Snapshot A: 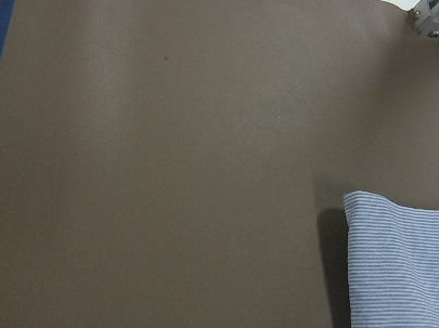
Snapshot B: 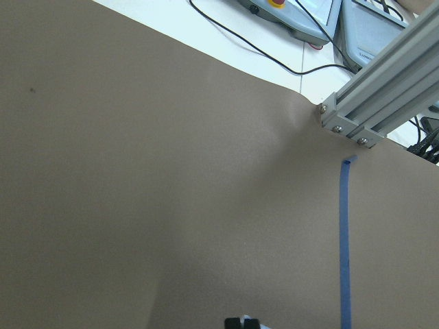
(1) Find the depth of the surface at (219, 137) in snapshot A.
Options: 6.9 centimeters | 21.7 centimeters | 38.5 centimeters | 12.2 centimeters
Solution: 38.5 centimeters
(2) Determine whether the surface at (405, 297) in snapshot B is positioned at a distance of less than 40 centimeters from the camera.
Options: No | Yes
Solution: Yes
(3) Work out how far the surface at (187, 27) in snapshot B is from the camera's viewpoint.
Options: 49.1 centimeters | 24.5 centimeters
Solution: 49.1 centimeters
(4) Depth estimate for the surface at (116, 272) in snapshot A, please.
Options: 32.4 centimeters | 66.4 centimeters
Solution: 32.4 centimeters
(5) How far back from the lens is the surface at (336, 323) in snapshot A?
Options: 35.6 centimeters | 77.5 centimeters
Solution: 35.6 centimeters
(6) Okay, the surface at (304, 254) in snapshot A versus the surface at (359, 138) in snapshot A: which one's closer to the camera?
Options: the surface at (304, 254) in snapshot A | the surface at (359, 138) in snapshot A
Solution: the surface at (304, 254) in snapshot A
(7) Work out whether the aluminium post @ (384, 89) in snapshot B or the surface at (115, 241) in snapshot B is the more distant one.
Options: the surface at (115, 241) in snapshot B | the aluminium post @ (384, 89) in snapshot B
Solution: the aluminium post @ (384, 89) in snapshot B
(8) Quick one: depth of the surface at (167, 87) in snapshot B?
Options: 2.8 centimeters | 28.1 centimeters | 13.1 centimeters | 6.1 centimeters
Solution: 28.1 centimeters
